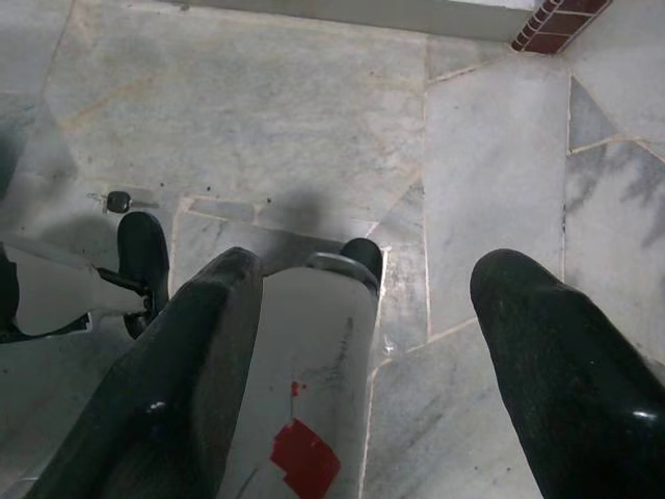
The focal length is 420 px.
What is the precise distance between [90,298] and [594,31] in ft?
2.495

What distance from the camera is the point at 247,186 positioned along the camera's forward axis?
0.645 m

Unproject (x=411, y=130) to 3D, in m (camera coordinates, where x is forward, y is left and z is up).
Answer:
(0.632, -0.121, 0.171)

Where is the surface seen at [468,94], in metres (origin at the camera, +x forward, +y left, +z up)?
(0.628, -0.204, 0.224)

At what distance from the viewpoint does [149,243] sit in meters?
0.626

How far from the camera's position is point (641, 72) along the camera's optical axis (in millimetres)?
615

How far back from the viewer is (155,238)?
0.634m

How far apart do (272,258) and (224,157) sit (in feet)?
0.561

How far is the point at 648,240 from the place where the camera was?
61.5cm

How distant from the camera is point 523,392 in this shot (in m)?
0.076

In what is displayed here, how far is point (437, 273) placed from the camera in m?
0.628

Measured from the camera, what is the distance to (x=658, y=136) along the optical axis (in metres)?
0.615

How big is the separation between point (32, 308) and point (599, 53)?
0.774 metres

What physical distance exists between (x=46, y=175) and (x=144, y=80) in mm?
216

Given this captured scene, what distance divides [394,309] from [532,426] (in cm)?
56.5

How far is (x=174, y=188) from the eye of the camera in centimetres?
65.1

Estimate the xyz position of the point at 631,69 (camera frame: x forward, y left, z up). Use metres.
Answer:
(0.615, -0.439, 0.256)

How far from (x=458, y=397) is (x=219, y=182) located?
1.583ft
